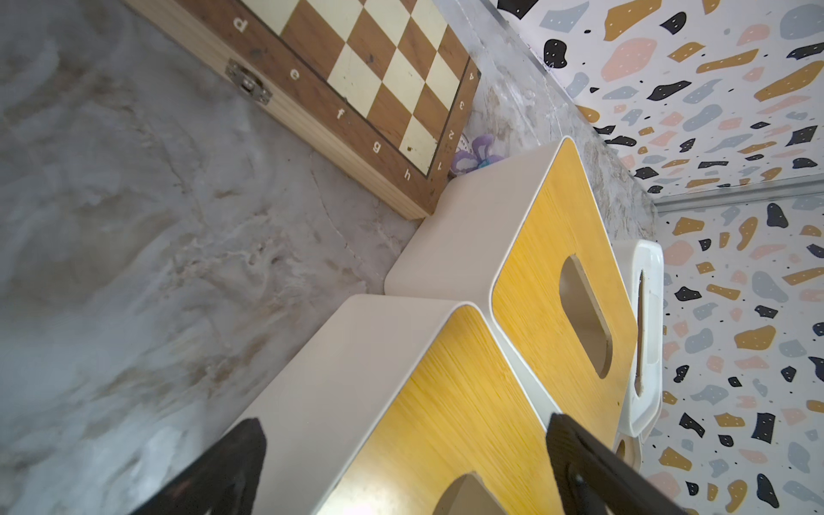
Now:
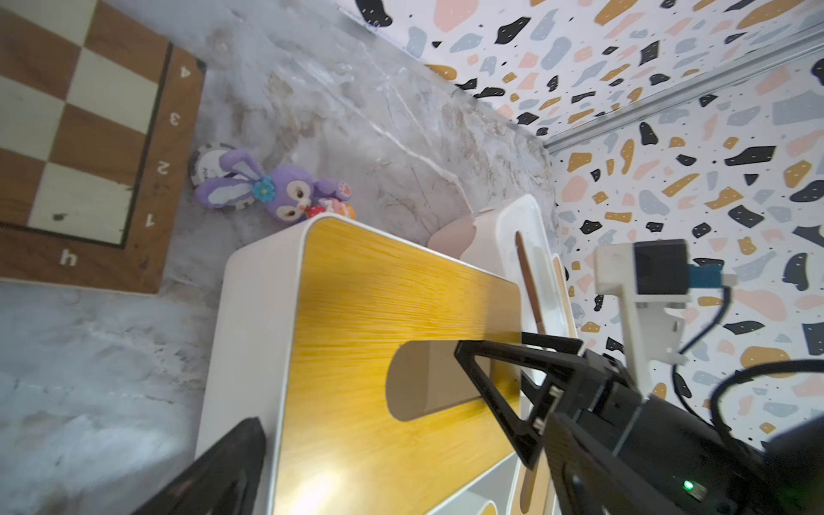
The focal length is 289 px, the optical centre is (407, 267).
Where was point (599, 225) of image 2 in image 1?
[698, 295]
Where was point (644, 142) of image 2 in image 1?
[770, 223]
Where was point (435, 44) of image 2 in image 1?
[592, 89]
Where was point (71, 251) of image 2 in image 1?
[409, 171]
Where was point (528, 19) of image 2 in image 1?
[688, 84]
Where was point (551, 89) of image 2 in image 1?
[683, 150]
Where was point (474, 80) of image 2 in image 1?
[612, 127]
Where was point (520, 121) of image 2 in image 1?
[638, 174]
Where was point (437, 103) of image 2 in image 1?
[582, 138]
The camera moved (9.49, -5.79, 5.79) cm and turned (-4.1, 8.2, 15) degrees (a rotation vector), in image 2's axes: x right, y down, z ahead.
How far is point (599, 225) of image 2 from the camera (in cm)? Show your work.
Match in image 1: (698, 295)
Lens distortion: small
Corrected for the turn = (698, 295) rotated by (4.1, -8.2, -15) degrees = (621, 210)
Shift in x = 621 - 599 = 22 px
Pixels from centre = 621 - 407 = 214 px
Depth = (focal length * move right - pixels from centre * move ahead) / shift = (289 * 9.49 - 214 * 5.79) / 22 = (2742.61 - 1239.06) / 22 = 1503.55 / 22 = 68.3 cm
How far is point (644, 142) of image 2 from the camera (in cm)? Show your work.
Match in image 1: (770, 223)
Lens distortion: small
Corrected for the turn = (770, 223) rotated by (4.1, -8.2, -15) degrees = (664, 133)
Shift in x = 664 - 644 = 20 px
Pixels from centre = 664 - 407 = 257 px
Depth = (focal length * move right - pixels from centre * move ahead) / shift = (289 * 9.49 - 257 * 5.79) / 20 = (2742.61 - 1488.03) / 20 = 1254.58 / 20 = 62.7 cm
